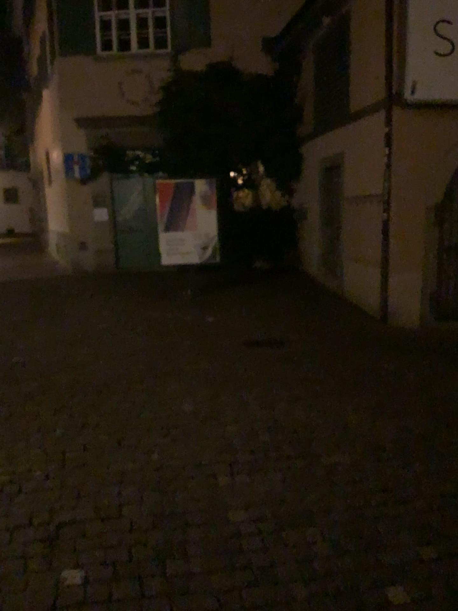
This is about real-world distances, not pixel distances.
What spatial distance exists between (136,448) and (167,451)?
7.7 inches

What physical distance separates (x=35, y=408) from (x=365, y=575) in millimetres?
2648

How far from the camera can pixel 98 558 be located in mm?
2221

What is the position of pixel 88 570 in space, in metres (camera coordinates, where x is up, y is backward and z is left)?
(-1.13, -2.15, 0.58)

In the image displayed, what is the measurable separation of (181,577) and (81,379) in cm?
264

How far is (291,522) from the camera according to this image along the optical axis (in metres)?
2.54

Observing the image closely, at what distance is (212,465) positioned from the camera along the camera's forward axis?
121 inches

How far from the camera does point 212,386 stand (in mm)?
4418

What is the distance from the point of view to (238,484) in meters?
2.87

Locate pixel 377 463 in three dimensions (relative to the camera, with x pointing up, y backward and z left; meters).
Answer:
(-1.00, -3.15, -0.91)

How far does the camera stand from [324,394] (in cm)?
431

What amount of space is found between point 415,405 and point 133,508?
2.45 meters

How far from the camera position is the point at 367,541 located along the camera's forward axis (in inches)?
95.0

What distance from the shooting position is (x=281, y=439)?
344 centimetres

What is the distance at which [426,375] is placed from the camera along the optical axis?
482 centimetres

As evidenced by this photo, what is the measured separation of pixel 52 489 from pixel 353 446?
6.09ft

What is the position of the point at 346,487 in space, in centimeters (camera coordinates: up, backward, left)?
(-105, -288, -66)
